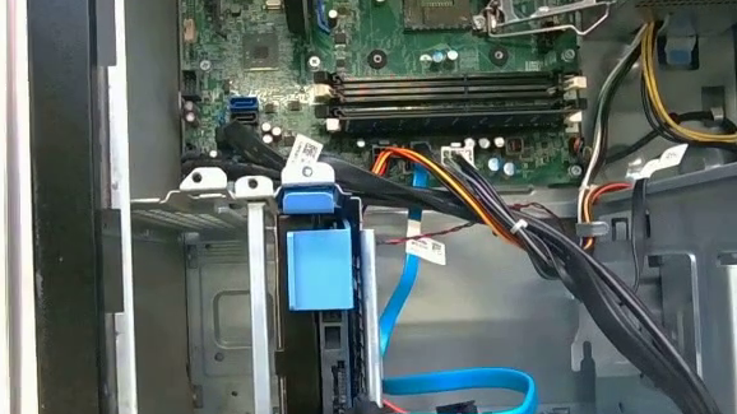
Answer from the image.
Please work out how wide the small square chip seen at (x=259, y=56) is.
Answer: roughly 22 mm
